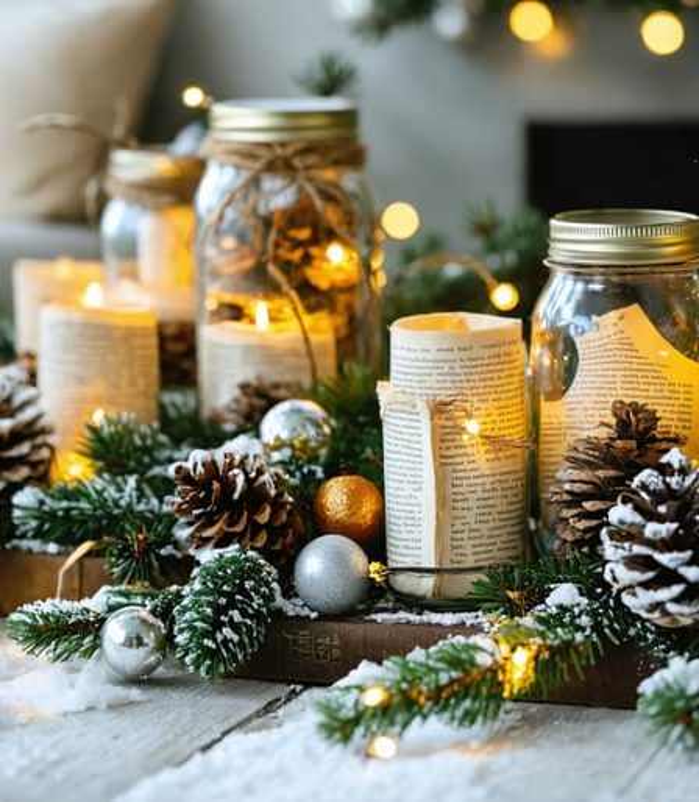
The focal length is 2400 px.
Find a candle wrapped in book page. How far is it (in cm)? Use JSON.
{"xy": [454, 450], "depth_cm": 112.6}
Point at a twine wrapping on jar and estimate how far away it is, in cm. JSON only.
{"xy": [298, 177], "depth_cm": 134.5}
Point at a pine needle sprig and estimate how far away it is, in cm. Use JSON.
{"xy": [462, 679], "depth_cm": 103.7}
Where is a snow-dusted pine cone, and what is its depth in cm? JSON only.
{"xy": [604, 473], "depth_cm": 110.7}
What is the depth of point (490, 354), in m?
1.13
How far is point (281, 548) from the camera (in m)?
1.16
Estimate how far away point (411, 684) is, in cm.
102.9
